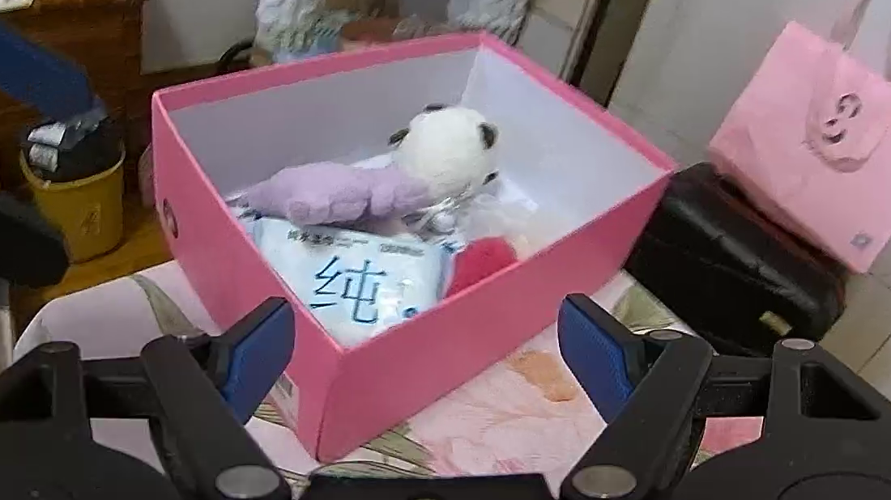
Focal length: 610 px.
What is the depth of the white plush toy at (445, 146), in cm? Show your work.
True size ≈ 7.1 cm
Edge pixels: (415, 116), (484, 185)
Size in pixels = √((484 - 415)² + (185 - 116)²) = 98 px
Distance = focal length · true size / size in pixels = 610 · 7.1 / 98 = 44.2 cm
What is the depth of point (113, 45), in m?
1.057
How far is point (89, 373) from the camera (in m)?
0.085
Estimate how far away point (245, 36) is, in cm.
164.7
